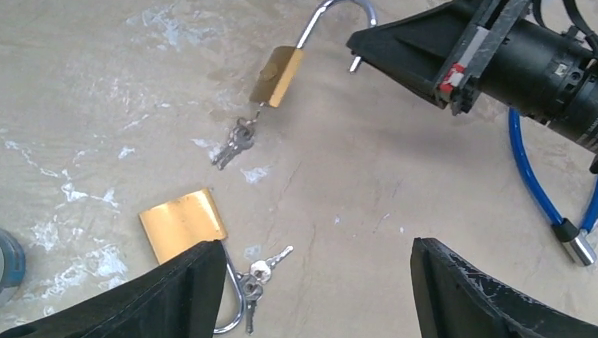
Depth of the surface at (246, 60) from the viewer?
Answer: 41.1 centimeters
Distance of the surface at (226, 79) from the lens?
Answer: 40.1 centimeters
depth from camera for the surface at (373, 165)
Answer: 43.0 centimeters
